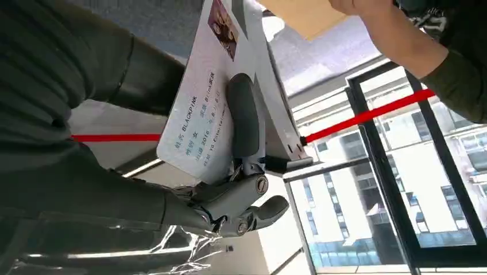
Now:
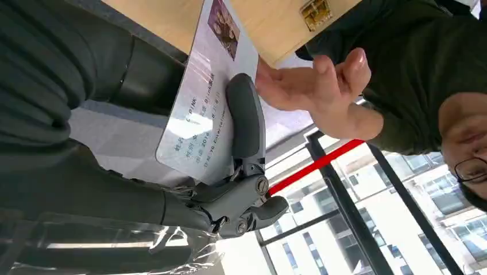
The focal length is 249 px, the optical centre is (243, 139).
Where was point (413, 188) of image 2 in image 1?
[450, 141]
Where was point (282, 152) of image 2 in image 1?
[317, 94]
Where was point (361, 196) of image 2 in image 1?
[393, 145]
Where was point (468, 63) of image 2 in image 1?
out of view
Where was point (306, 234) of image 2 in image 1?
[328, 173]
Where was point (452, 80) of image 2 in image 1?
out of view
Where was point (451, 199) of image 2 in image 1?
out of view
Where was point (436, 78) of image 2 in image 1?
out of view
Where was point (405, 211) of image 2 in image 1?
[436, 163]
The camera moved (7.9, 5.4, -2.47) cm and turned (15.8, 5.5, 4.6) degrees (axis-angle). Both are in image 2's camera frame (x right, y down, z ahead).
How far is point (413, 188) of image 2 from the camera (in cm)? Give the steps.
Same point in image 1: (450, 141)
Lens distortion: small
With the camera's turn undone = (450, 141) rotated by (-15.8, -5.5, -4.6) degrees = (420, 193)
Parallax in x = 420 − 413 = 7 px, too small to triangulate
Estimated depth ≈ 269.8 cm
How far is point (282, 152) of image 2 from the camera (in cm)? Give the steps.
Same point in image 1: (317, 94)
Lens distortion: small
With the camera's turn undone = (317, 94) rotated by (-15.8, -5.5, -4.6) degrees = (290, 159)
Parallax in x = 290 − 282 = 8 px, too small to triangulate
Estimated depth ≈ 317.5 cm
